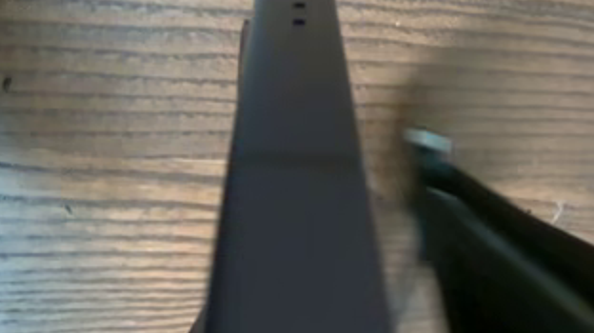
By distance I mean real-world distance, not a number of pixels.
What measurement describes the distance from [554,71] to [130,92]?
190mm

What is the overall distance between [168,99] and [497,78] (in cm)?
14.0

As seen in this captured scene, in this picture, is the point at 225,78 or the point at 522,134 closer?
the point at 225,78

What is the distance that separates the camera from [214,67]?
16.1cm

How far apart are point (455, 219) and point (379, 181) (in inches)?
1.28

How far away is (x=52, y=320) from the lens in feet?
0.582

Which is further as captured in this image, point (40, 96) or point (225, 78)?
point (225, 78)

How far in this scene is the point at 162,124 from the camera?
0.531 feet

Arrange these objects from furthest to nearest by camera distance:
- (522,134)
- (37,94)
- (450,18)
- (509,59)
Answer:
(522,134), (509,59), (450,18), (37,94)

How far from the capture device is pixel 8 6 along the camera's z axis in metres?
0.122

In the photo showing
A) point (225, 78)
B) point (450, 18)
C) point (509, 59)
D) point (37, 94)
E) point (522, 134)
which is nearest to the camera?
point (37, 94)

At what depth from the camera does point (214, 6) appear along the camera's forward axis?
0.496 ft

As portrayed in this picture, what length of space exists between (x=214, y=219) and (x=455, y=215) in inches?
3.22

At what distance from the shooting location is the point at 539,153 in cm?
29.8

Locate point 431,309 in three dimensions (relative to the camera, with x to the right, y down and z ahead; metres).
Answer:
(0.066, 0.071, 0.323)

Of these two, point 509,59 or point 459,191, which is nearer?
point 459,191

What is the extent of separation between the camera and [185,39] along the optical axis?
151 mm

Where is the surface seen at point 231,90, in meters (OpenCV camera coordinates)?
(-0.018, -0.021, 0.169)

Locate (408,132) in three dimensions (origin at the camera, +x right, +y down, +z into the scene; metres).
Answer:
(0.040, -0.013, 0.228)

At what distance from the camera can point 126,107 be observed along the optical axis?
15.2 cm

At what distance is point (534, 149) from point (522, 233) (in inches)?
3.80

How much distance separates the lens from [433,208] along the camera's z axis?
222 millimetres

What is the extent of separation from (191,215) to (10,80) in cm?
7.2
